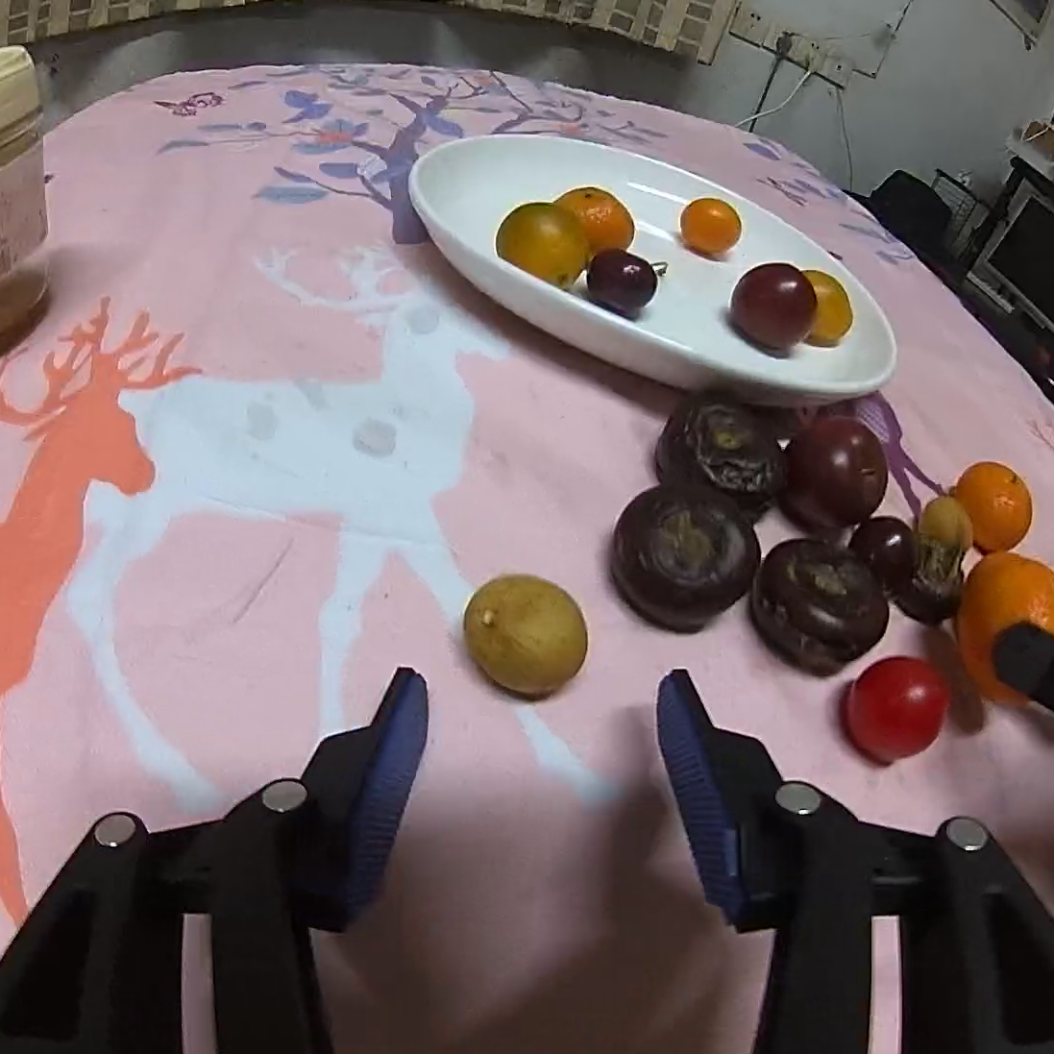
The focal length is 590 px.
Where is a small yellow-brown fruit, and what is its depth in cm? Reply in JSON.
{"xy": [527, 634], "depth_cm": 12.0}
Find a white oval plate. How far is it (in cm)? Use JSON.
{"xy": [467, 183], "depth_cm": 27.1}
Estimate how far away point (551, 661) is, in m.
0.120
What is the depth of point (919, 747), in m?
0.130
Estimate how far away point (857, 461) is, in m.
0.174
